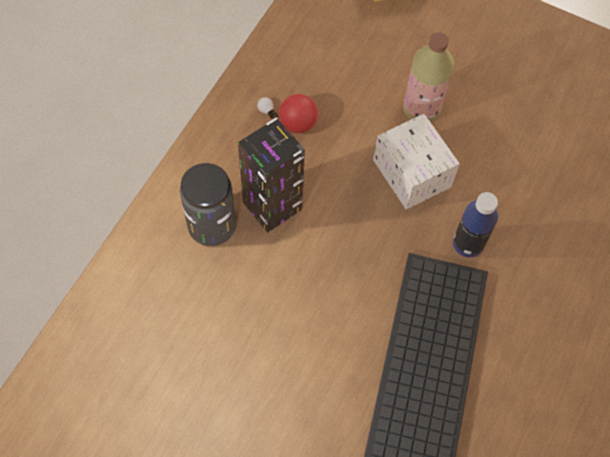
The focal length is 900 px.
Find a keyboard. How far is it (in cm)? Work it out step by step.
Pixel: (428, 361)
Opposite edges: (386, 354), (470, 372)
Span in the image = sqrt((470 - 386)**2 + (372 - 354)**2) = 86 px
Actual span ~ 12.9 cm
Depth = focal length * actual span / span in the image = 900 * 12.9 / 86 = 135.0 cm
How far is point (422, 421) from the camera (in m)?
1.321
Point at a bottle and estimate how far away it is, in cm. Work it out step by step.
Pixel: (476, 226)
Opposite edges: (461, 217), (491, 232)
Span in the image = sqrt((491 - 461)**2 + (232 - 217)**2) = 34 px
Actual span ~ 5.0 cm
Depth = focal length * actual span / span in the image = 900 * 5.0 / 34 = 132.4 cm
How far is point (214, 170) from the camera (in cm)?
134.4
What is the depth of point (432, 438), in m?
1.310
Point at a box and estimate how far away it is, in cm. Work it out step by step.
Pixel: (415, 161)
Opposite edges: (393, 128), (437, 194)
Span in the image = sqrt((437 - 393)**2 + (194 - 128)**2) = 79 px
Actual span ~ 13.3 cm
Depth = focal length * actual span / span in the image = 900 * 13.3 / 79 = 151.5 cm
